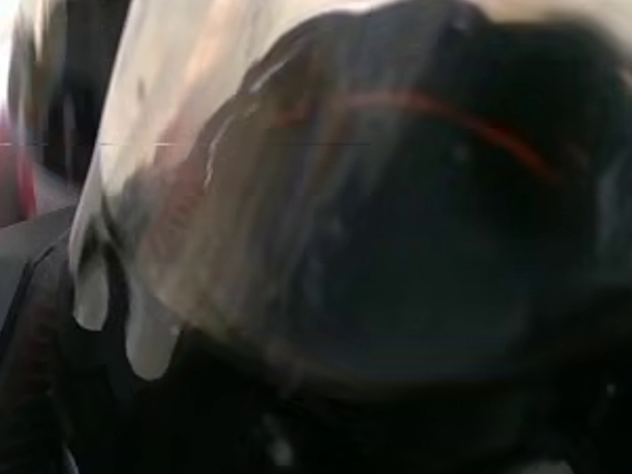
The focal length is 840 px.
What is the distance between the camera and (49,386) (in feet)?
0.234

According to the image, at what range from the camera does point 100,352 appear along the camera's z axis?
2.57 inches

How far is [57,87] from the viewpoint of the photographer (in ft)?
0.480

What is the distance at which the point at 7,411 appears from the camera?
65 mm

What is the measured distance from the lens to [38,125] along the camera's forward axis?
0.152 meters
